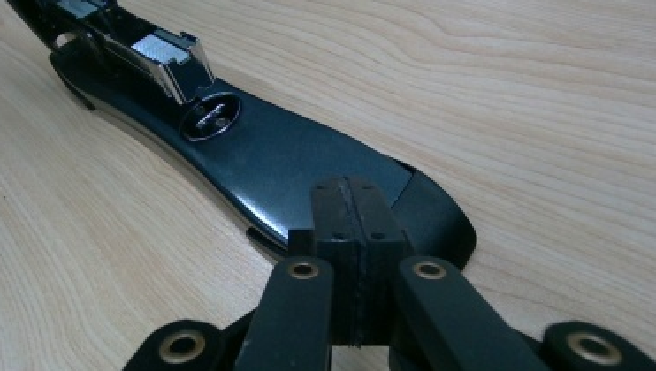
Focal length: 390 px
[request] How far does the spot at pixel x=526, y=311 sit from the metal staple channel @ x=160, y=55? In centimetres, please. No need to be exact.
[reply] My estimate is 14 cm.
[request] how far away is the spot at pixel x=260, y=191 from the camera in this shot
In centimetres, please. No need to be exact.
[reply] Its depth is about 13 cm.
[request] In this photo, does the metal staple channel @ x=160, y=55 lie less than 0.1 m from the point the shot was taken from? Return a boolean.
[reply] False
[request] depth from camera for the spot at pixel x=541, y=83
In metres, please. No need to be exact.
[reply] Depth: 0.16 m.
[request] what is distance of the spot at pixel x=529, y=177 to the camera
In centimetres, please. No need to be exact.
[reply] The camera is 14 cm from the spot at pixel x=529, y=177.
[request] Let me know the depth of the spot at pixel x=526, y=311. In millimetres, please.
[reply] Close to 109 mm.
